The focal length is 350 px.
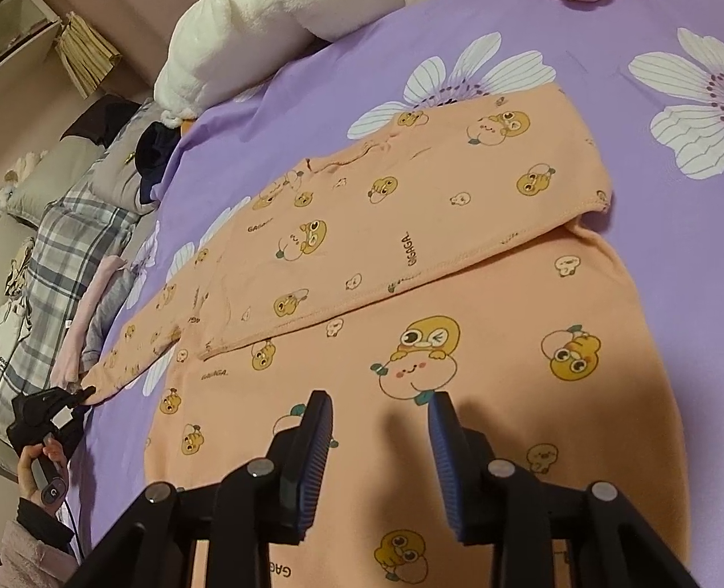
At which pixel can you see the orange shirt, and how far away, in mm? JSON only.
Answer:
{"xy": [438, 340], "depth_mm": 163}

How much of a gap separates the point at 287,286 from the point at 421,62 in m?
0.31

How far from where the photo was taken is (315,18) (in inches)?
14.07

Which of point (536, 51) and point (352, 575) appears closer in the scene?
point (352, 575)

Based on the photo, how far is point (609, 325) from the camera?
0.12 metres

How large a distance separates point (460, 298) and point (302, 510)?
0.13 m

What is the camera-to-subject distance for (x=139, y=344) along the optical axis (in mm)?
384

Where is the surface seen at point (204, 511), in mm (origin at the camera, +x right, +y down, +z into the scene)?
(-39, 52, 67)

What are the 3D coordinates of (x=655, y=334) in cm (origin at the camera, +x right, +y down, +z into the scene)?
(12.1, 1.5, 10.7)

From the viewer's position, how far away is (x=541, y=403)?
4.68 inches

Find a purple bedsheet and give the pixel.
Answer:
[694,340]

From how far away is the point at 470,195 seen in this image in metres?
0.20

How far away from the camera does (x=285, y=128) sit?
455 millimetres

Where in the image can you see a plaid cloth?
(61, 260)

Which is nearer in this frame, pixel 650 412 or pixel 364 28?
pixel 650 412

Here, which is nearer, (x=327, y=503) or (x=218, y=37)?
(x=327, y=503)

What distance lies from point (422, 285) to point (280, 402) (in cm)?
10.7

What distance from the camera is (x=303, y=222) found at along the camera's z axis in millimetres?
290

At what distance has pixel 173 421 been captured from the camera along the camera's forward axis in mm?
243

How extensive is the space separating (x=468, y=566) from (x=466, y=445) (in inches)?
2.37

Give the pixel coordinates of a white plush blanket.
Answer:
[279,16]
